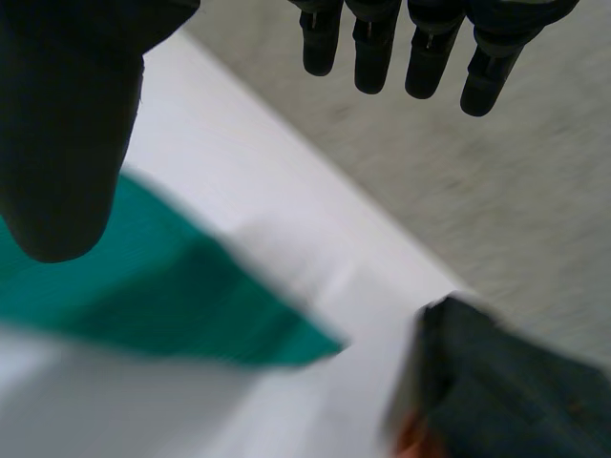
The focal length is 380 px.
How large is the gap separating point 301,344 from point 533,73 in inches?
17.30

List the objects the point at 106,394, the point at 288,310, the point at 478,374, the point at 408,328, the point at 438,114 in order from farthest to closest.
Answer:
the point at 438,114
the point at 408,328
the point at 288,310
the point at 478,374
the point at 106,394

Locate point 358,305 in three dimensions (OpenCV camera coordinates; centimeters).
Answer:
(5.7, 8.0, 37.9)

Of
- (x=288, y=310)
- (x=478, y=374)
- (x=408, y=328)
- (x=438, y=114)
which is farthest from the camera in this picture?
(x=438, y=114)

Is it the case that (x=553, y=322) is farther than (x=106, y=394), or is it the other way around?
(x=553, y=322)

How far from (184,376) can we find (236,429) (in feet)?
0.139

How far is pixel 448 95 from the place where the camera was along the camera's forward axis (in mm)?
518

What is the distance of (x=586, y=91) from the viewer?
17.74 inches

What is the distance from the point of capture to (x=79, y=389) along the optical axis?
0.594 ft

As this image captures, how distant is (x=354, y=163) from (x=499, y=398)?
0.428 m

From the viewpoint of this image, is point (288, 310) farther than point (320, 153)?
No

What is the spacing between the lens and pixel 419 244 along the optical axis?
0.606 meters

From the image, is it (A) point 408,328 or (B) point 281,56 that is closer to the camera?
(A) point 408,328

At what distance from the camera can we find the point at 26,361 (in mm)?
177

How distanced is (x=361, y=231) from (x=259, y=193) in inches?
6.47

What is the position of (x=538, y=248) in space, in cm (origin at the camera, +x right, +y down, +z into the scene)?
(34.2, 3.3, 53.9)

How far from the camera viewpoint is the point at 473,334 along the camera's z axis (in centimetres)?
28.8

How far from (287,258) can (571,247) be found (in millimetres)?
420

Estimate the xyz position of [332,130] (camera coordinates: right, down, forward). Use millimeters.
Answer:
(48, -151, 595)

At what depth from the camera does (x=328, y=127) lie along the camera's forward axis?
1.953ft

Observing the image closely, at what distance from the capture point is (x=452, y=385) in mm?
224

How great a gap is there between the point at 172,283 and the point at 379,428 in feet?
0.610

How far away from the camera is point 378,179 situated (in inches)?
23.46
